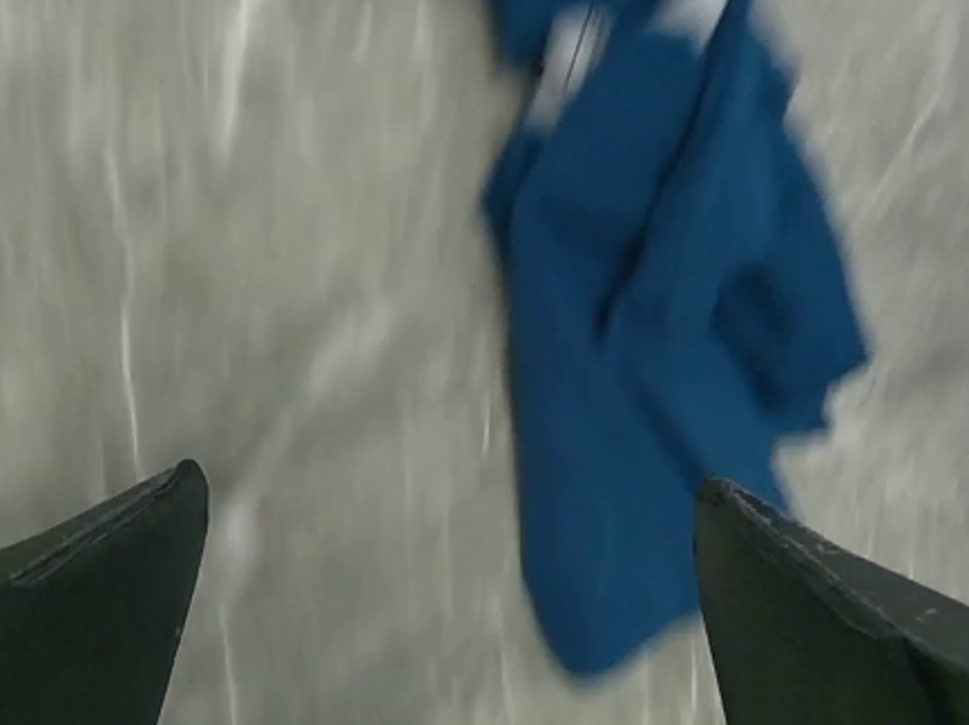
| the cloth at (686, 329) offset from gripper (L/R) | right by 3 inches |
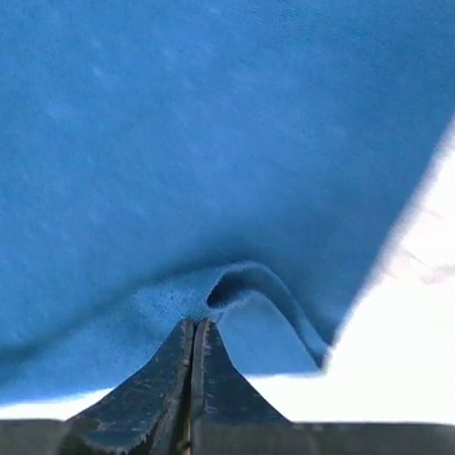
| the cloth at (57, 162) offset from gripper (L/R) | left by 2 inches |
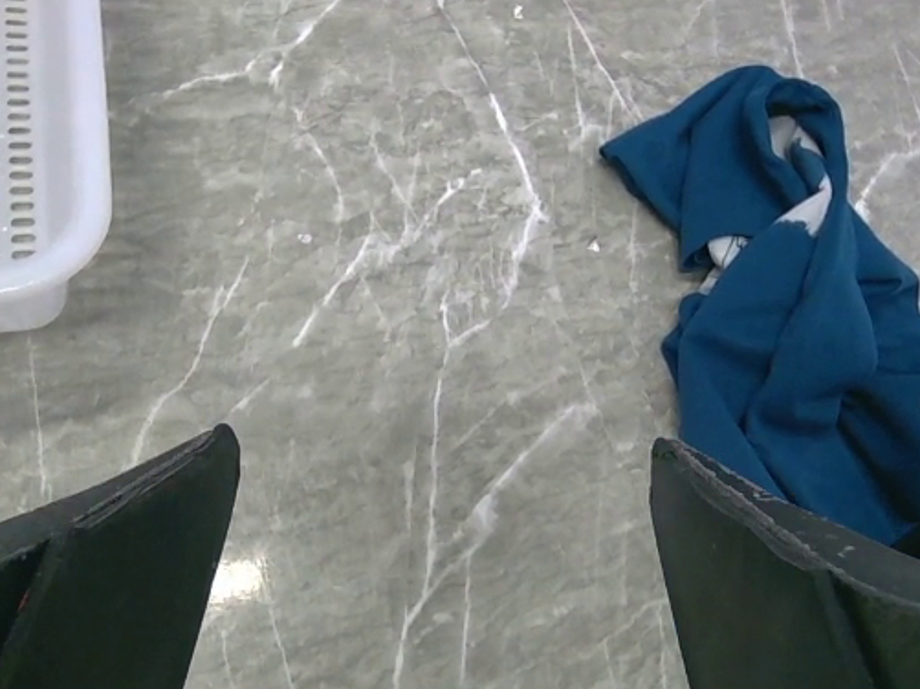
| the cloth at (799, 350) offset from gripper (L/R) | right by 7 inches |
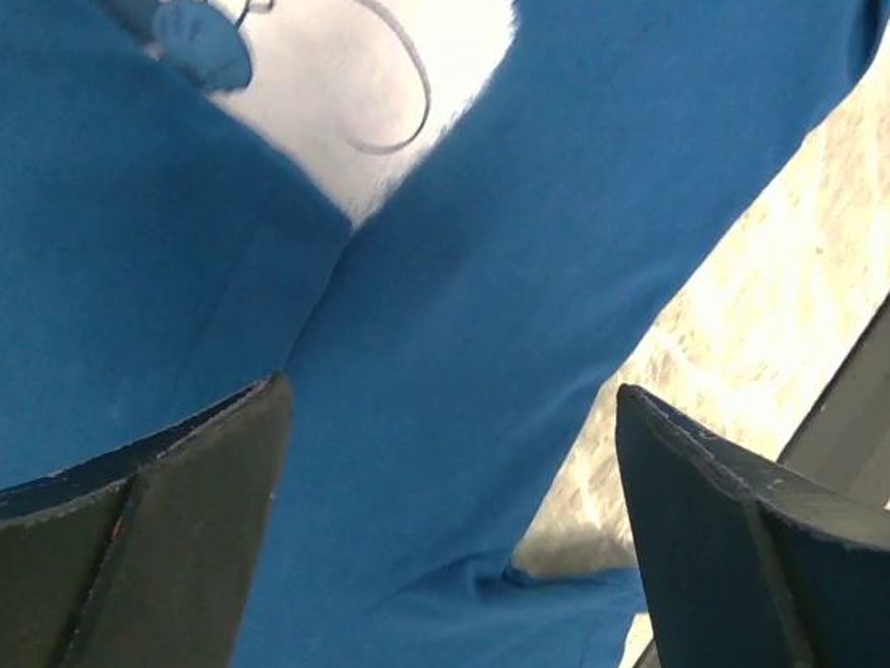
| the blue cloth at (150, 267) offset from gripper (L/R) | left by 3 inches |
